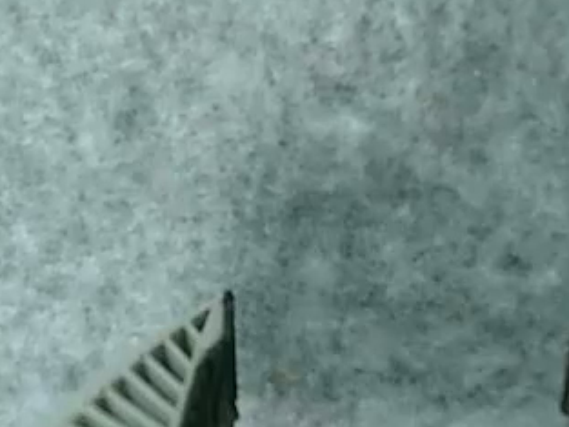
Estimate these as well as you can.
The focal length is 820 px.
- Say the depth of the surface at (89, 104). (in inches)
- 4.8 inches
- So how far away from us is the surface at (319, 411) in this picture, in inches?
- 4.9 inches
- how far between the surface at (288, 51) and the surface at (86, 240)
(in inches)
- 1.6 inches
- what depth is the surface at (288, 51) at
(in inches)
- 4.6 inches
